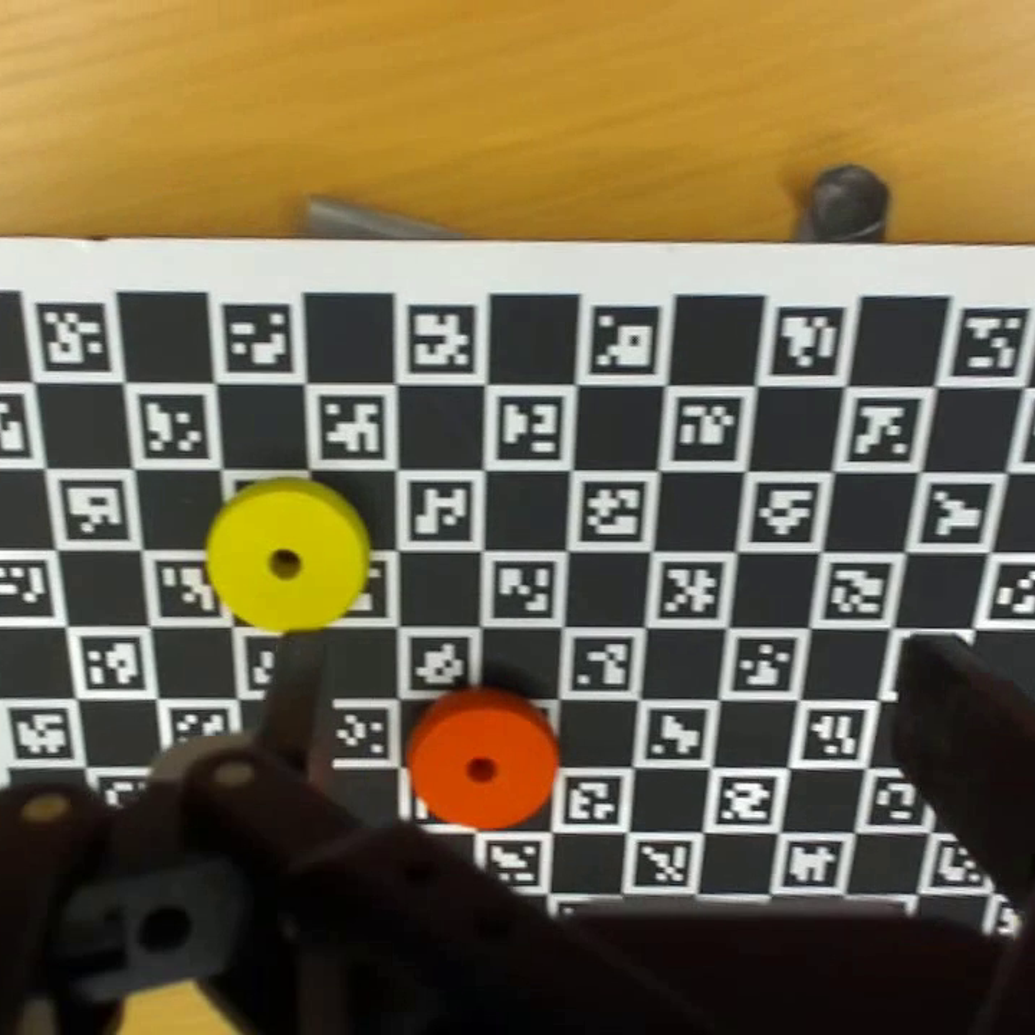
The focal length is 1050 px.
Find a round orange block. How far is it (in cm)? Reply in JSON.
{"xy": [482, 742], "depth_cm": 25.4}
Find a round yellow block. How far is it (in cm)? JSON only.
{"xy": [283, 544], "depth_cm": 23.6}
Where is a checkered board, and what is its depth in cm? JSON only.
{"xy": [712, 462], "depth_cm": 24.0}
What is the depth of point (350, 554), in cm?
23.7
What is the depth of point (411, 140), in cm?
23.6
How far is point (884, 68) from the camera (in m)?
0.232
